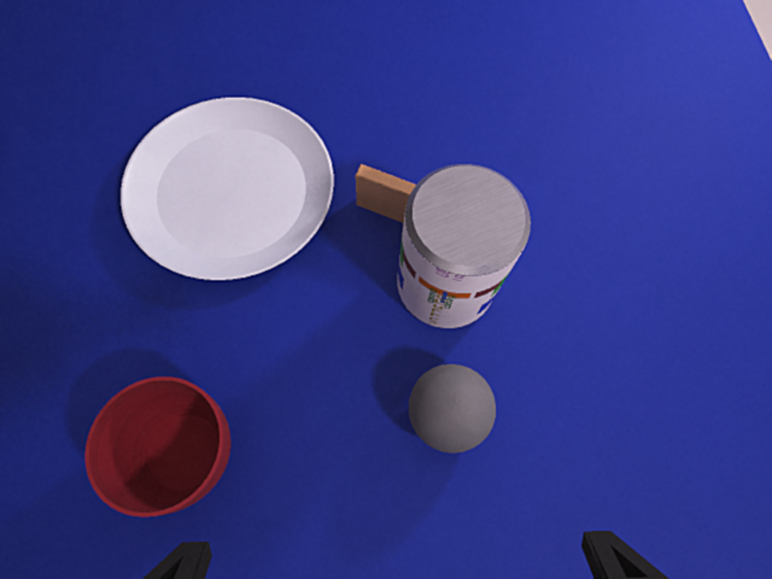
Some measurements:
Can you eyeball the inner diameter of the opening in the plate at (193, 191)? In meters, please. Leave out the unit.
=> 0.160
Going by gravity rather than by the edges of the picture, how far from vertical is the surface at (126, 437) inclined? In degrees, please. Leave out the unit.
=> 17
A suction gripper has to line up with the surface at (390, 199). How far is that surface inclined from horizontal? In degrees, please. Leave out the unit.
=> 90
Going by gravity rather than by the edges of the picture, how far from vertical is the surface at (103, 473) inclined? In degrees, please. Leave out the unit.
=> 4
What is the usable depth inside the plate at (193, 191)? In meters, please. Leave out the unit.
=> 0.012
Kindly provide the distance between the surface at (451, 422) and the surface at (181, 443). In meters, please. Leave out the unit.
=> 0.184
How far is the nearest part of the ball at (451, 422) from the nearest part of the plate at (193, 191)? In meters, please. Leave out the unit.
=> 0.132
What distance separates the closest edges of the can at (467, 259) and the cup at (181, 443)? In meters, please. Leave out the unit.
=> 0.144
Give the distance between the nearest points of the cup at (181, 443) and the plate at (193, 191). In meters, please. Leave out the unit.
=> 0.084
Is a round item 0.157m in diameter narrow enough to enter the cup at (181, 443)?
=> no
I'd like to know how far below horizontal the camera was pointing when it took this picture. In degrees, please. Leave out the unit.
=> 69
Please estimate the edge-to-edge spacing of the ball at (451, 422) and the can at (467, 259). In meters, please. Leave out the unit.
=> 0.033
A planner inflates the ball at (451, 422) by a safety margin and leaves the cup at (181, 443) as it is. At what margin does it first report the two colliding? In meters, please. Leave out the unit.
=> 0.113
